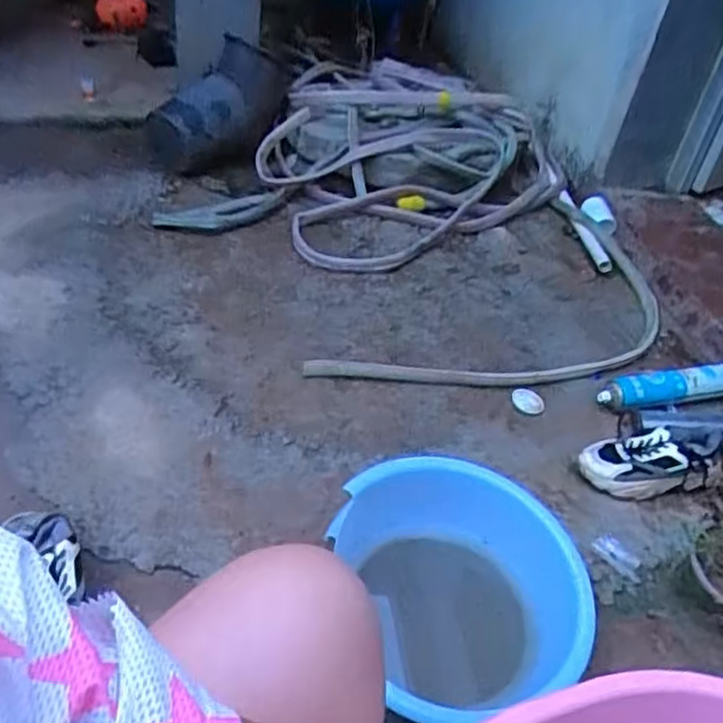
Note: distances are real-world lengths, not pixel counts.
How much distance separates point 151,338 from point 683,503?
0.992 meters

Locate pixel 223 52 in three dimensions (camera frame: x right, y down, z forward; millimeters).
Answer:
(-307, -686, 1561)

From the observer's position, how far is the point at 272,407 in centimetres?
124.4

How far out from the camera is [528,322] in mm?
1422

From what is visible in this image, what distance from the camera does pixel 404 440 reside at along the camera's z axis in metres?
1.187

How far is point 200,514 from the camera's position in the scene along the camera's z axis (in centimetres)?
104.5

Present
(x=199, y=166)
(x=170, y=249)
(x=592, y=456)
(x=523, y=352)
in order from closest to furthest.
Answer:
(x=592, y=456) < (x=523, y=352) < (x=170, y=249) < (x=199, y=166)

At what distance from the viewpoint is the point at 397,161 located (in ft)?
5.342

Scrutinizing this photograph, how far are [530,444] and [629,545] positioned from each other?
0.747 ft

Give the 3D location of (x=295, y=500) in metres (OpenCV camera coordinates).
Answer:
(-0.100, 0.211, 1.067)

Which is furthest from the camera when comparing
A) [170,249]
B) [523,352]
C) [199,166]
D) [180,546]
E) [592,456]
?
[199,166]

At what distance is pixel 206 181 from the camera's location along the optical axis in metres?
1.689

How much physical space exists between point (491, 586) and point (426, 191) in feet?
3.243

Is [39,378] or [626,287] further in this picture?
[626,287]

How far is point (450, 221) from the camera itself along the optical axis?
1.665 m

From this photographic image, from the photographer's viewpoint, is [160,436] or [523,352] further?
[523,352]

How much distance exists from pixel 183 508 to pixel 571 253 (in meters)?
1.112

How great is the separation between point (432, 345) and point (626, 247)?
1.968 ft

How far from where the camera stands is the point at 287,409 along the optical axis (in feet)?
4.091

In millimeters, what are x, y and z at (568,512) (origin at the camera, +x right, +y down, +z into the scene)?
(335, 244, 1135)

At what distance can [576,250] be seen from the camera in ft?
5.599

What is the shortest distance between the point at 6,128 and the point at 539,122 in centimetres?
134.3

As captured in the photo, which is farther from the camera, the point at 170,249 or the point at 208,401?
the point at 170,249
